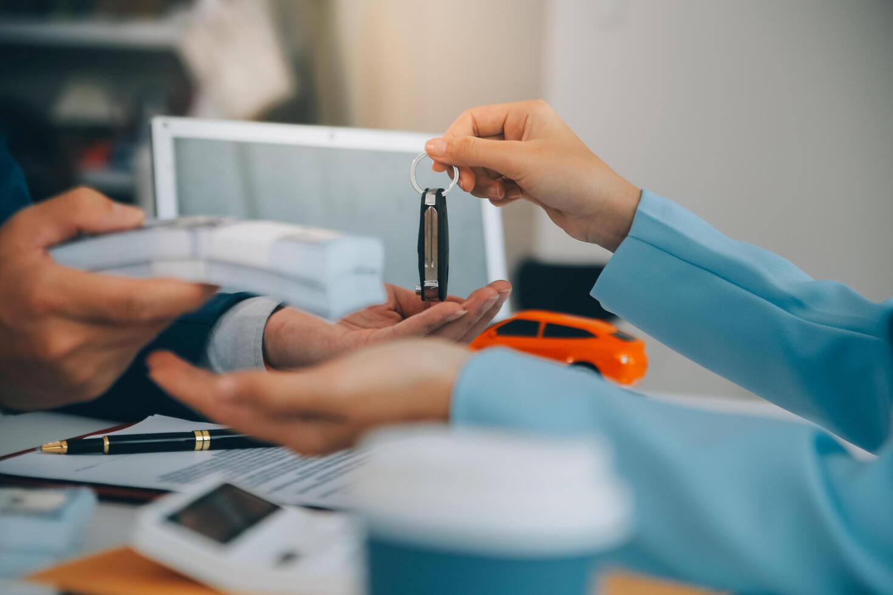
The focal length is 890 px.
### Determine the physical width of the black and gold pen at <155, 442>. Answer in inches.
0.5 in.

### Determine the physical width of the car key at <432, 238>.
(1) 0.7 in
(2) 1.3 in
(1) 0.7 in

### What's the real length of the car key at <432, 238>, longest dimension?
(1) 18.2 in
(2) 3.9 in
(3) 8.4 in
(2) 3.9 in

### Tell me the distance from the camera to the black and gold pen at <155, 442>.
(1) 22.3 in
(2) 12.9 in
(1) 22.3 in

